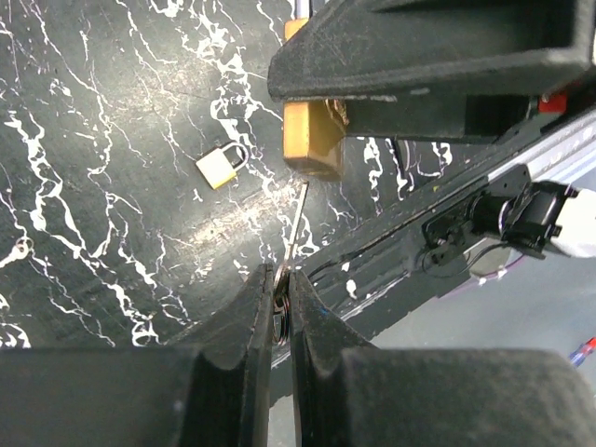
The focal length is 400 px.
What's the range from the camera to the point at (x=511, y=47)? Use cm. Depth: 10.6 centimetres.
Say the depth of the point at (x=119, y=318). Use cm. Somewhere near 43.7 centimetres.
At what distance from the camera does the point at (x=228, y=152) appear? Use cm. Estimated at 45.4 centimetres.
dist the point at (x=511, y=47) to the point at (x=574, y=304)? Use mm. About 757 millimetres.
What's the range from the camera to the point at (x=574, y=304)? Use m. 0.704 metres from the camera.
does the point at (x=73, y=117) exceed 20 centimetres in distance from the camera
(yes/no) yes
